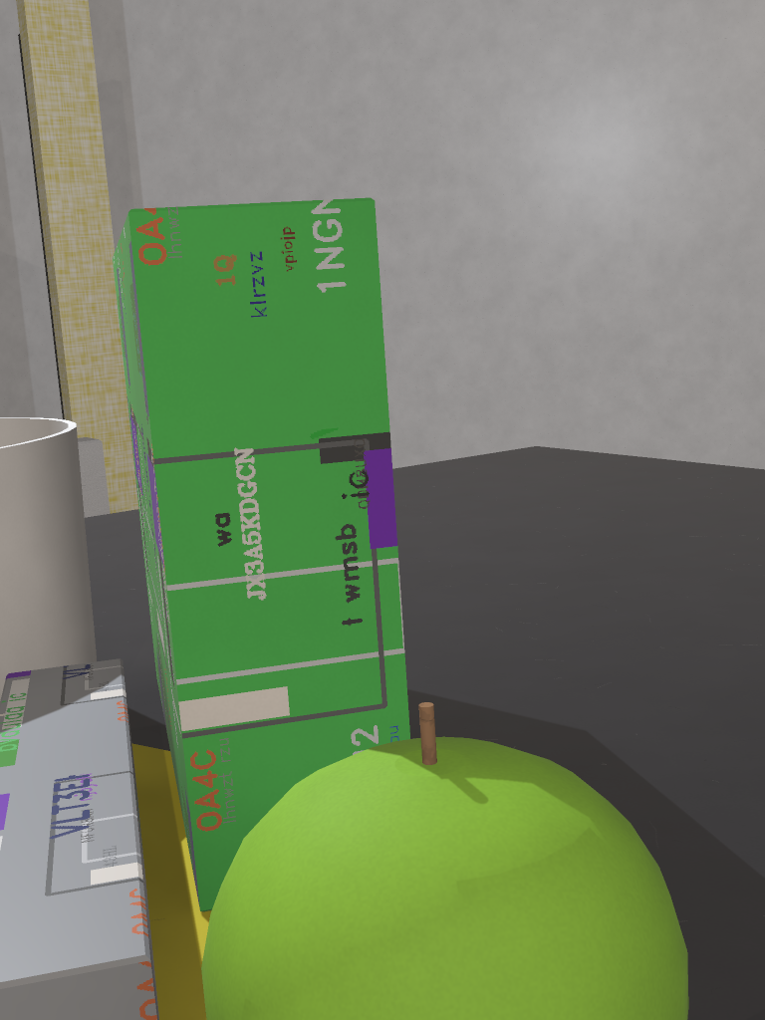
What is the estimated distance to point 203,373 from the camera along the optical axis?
0.927ft

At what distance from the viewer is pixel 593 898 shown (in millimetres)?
176

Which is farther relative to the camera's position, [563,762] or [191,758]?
[563,762]

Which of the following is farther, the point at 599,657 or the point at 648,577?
the point at 648,577

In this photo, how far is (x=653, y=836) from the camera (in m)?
0.332

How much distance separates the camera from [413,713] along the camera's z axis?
1.453 ft

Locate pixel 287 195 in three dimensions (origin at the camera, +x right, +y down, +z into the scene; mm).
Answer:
(-240, -794, 2940)

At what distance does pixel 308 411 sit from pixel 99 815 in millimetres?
108

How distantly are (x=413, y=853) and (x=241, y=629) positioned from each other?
0.418 feet

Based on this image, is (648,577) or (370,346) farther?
(648,577)

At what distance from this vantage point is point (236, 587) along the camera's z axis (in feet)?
0.961

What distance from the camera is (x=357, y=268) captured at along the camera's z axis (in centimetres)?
28.8

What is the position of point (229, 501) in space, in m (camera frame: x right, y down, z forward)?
(-0.038, -0.002, 0.289)

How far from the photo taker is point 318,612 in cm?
29.9

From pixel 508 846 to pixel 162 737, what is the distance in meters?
0.280

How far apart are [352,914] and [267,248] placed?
0.167 metres

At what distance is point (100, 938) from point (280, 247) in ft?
0.527

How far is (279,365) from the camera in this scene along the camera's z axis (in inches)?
11.29

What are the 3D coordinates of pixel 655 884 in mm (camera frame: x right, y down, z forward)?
(45, 61, 191)

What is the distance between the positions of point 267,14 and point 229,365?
112.37 inches

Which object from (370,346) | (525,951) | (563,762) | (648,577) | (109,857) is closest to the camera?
(525,951)

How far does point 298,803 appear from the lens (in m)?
0.196

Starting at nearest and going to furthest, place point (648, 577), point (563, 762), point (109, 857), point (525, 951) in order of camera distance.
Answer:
point (525, 951) < point (109, 857) < point (563, 762) < point (648, 577)
